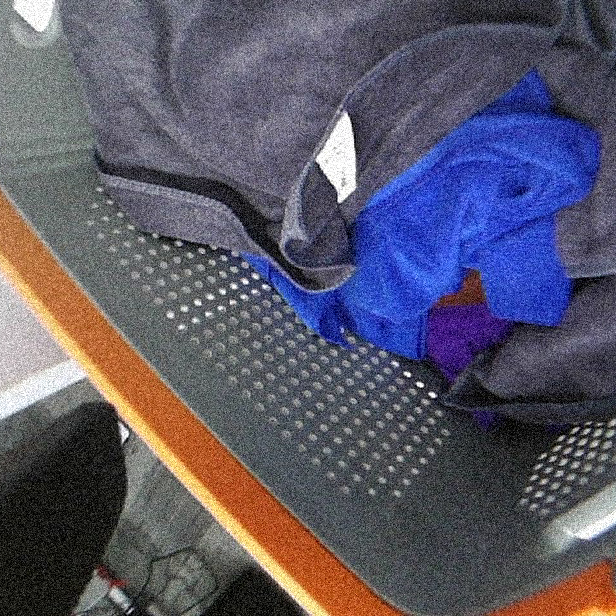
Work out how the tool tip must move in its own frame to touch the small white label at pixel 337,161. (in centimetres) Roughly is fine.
1 cm left / 2 cm up / 17 cm forward
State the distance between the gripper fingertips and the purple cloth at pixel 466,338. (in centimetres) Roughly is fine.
27 cm
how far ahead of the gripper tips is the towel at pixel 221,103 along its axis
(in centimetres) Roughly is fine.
24 cm
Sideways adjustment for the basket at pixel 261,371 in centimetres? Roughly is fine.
6 cm left
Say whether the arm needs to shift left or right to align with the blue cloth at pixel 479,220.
right
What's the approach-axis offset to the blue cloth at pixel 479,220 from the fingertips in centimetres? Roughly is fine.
21 cm
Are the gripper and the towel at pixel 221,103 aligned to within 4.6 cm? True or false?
false
